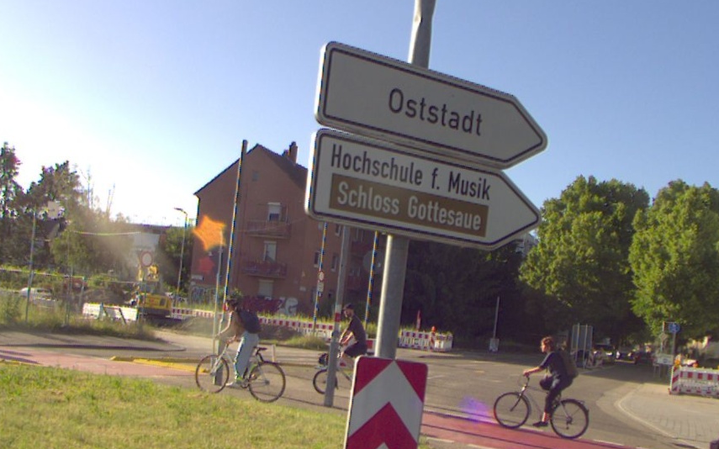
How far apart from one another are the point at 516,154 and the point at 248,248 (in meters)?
57.2

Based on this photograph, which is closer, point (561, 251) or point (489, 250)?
point (489, 250)

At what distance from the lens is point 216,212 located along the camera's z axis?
6333cm

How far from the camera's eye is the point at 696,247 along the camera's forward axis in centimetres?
5035

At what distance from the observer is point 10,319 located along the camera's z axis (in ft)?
77.5

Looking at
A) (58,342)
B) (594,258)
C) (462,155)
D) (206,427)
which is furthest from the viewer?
(594,258)

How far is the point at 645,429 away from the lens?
18.8 meters

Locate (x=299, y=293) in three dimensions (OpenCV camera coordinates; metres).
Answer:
(-4.42, 4.79, 60.20)

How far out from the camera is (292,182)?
2419 inches

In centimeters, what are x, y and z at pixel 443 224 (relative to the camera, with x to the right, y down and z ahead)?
(52, 0, 530)

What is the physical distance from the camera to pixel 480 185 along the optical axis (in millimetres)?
5467

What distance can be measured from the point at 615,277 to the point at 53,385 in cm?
6967

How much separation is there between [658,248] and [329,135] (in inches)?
1999

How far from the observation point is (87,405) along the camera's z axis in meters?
9.71

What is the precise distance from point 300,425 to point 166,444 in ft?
8.85

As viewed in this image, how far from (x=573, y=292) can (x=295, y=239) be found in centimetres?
2707

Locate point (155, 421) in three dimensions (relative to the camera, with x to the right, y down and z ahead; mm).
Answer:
(-2296, 2110, 8988)

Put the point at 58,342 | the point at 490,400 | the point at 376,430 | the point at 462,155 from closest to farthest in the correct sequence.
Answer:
the point at 376,430 → the point at 462,155 → the point at 490,400 → the point at 58,342

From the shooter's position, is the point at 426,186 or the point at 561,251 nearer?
the point at 426,186

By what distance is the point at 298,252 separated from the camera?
6048 cm

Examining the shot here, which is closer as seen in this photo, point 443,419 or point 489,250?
point 489,250

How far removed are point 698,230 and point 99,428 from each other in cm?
4955

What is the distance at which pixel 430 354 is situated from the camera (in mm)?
47149
